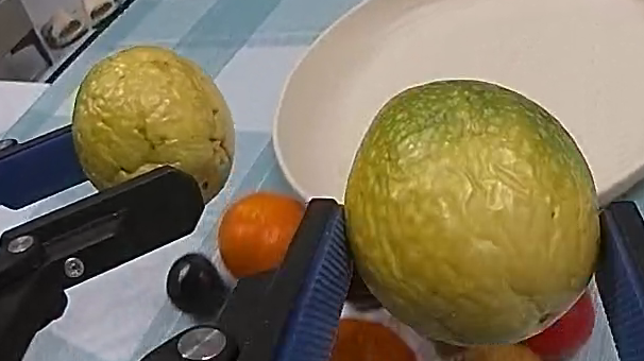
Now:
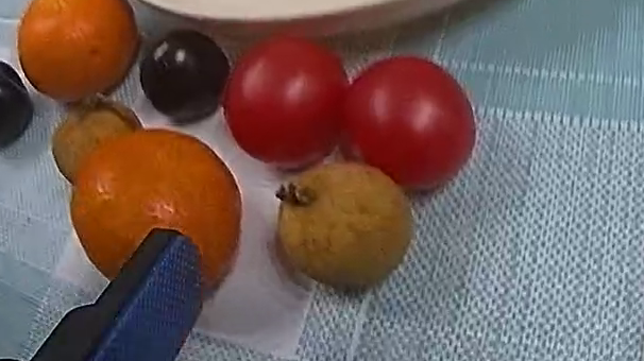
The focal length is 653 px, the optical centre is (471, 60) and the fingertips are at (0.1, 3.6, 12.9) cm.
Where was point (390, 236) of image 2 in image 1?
out of view
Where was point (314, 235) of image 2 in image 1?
out of view
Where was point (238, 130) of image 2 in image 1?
[413, 315]
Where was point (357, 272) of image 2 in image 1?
out of view
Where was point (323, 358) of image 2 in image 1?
out of view
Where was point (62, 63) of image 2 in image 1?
[258, 259]
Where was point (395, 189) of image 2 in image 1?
[538, 360]
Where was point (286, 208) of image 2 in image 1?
out of view
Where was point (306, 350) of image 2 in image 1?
out of view
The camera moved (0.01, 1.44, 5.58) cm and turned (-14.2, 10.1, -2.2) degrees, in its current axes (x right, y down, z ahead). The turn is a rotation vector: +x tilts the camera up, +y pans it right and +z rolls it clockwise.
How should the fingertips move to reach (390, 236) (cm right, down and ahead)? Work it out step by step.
Match in image 1: out of view, so can't triangulate
Estimated depth: about 12.6 cm
Right of the camera = (x - centre x) * depth / focal length = (390 - 471) * 12.6 / 653 = -1.6 cm
Down from the camera = (y - centre y) * depth / focal length = (236 - 60) * 12.6 / 653 = 3.4 cm
From the fingertips = (right, down, depth) - fingertips = (-1.6, 3.4, 12.6) - (0.1, 3.6, 12.9) = (-1.7, -0.2, -0.3) cm
Between the fingers? yes
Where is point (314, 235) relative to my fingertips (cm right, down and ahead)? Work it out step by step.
Match in image 1: out of view, so can't triangulate
Estimated depth: about 12.3 cm
Right of the camera: about -3.1 cm
Down from the camera: about 3.4 cm
From the fingertips = (right, down, depth) - fingertips = (-3.1, 3.4, 12.3) - (0.1, 3.6, 12.9) = (-3.2, -0.2, -0.6) cm
Between the fingers? maybe
